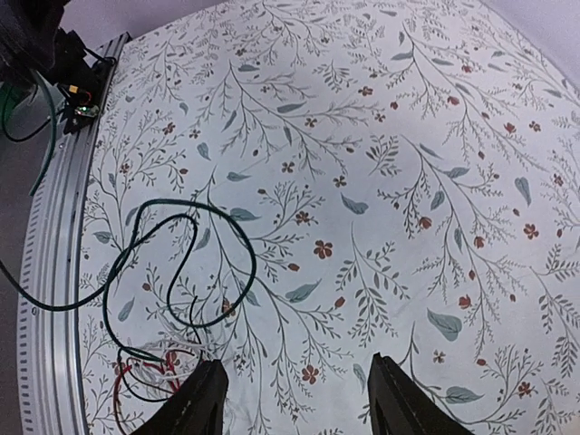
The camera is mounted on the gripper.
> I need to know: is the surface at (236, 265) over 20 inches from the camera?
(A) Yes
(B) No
B
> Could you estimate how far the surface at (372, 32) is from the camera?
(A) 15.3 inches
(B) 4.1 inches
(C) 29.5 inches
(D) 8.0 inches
A
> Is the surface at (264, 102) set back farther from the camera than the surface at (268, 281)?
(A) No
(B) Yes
B
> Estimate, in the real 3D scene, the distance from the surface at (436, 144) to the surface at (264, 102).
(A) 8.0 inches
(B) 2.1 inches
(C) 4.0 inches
A
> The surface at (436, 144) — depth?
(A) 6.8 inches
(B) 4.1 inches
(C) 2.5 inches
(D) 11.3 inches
D
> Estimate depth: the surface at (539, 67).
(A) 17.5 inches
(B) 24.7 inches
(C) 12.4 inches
C
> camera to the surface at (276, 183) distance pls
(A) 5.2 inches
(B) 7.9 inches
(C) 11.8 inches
C
